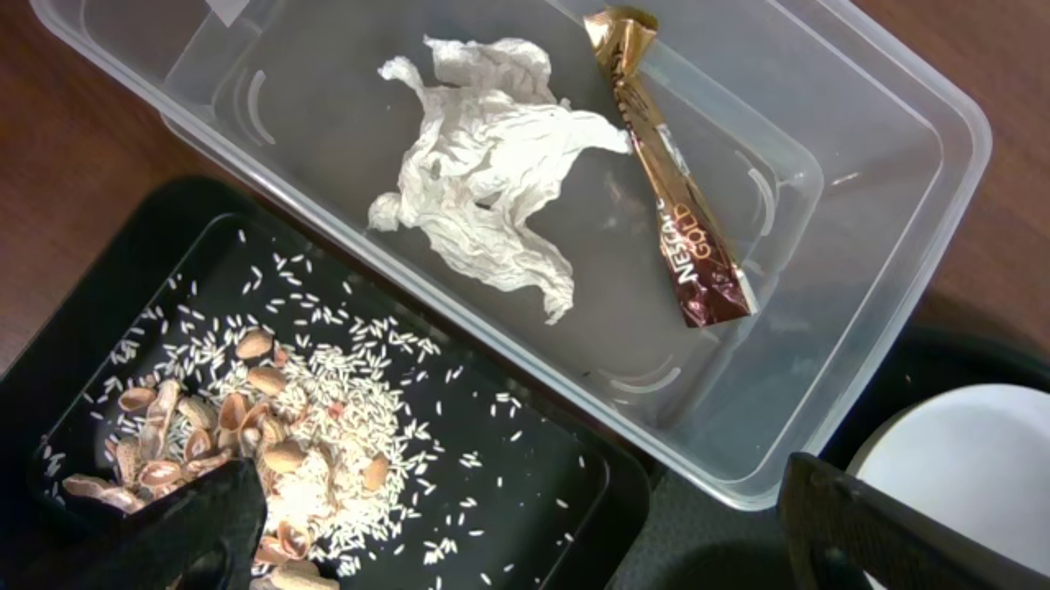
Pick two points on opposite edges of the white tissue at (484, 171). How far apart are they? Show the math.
Real size ≈ 11.2 cm
Endpoints: (440, 252), (548, 57)
Size in pixels = sqrt((548 - 440)^2 + (252 - 57)^2) = 223 px
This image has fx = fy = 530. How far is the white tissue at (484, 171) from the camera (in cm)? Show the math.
Depth = focal length * real size / size in pixels = 530 * 11.2 / 223 = 26.6 cm
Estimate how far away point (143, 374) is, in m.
0.26
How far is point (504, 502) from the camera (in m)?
0.28
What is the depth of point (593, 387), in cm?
28.5
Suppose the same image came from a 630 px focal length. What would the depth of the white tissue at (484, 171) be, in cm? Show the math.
Depth = focal length * real size / size in pixels = 630 * 11.2 / 223 = 31.6 cm
